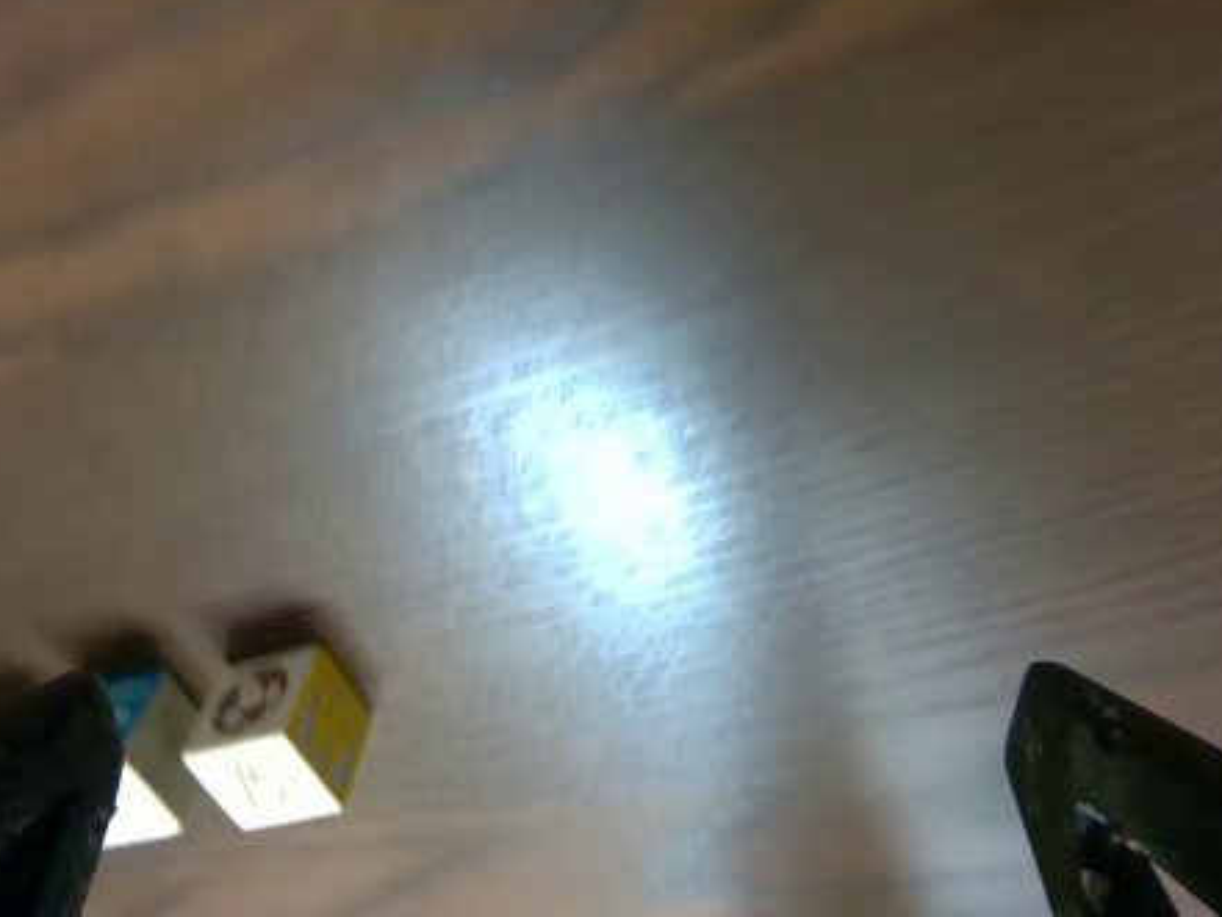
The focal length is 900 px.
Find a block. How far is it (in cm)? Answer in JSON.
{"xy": [272, 749], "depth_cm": 21.2}
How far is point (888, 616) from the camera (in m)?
0.21
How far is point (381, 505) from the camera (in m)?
0.21
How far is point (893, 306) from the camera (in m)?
0.17
